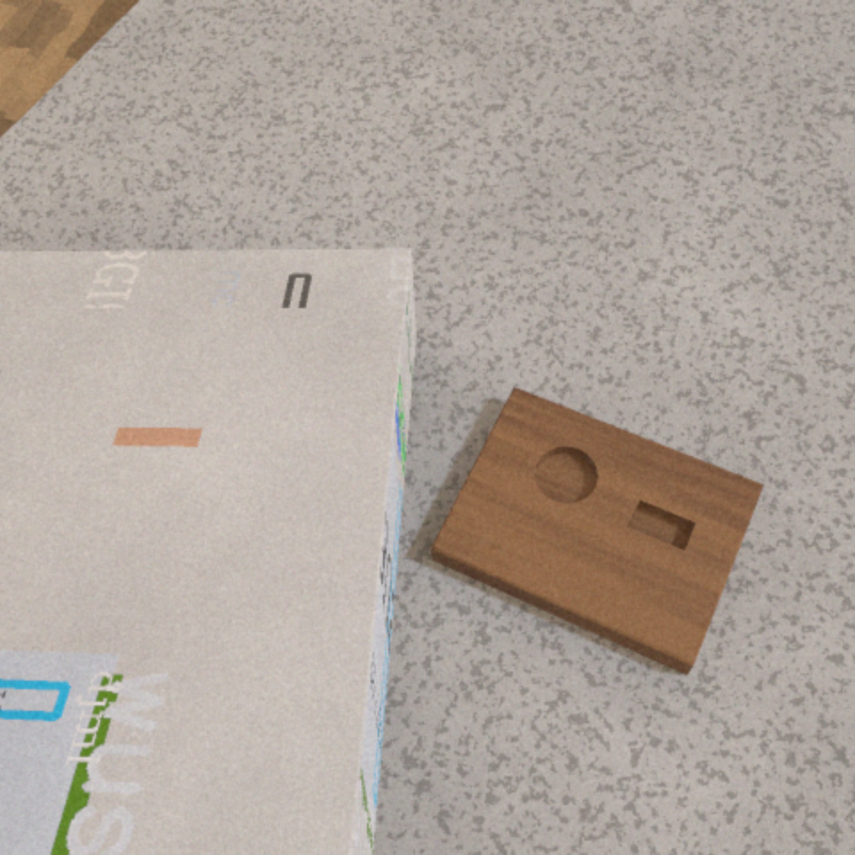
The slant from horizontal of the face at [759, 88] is 0 deg.
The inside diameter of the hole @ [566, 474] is 0.015 m.
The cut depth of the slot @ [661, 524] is 0.004 m.
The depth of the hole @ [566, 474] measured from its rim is 0.004 m.
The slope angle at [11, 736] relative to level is 17 deg.
